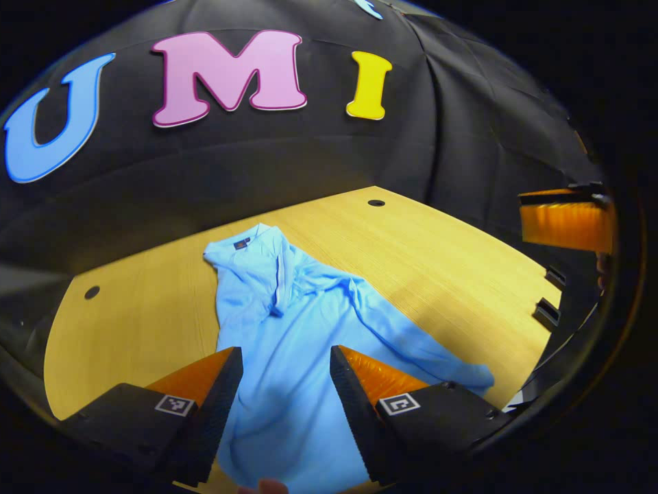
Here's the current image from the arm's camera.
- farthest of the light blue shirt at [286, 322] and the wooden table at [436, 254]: the wooden table
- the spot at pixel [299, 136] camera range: 0.496 metres
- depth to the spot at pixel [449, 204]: 0.846 metres
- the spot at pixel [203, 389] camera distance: 0.068 metres
